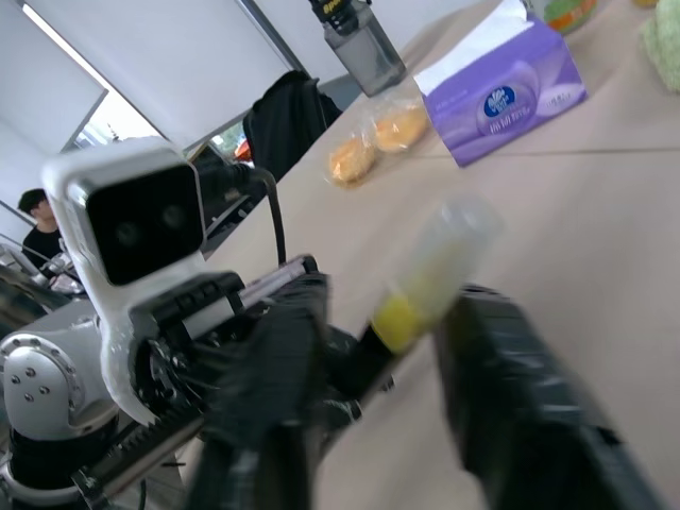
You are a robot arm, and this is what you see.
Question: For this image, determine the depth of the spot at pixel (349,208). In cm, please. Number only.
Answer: 47.6

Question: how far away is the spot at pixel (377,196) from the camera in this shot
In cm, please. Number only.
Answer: 45.0

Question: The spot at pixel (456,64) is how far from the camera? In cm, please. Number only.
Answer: 37.0

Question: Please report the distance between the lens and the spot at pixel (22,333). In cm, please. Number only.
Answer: 22.8

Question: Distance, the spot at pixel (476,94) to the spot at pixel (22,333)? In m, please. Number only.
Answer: 0.350

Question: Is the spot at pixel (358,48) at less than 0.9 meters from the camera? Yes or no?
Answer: yes

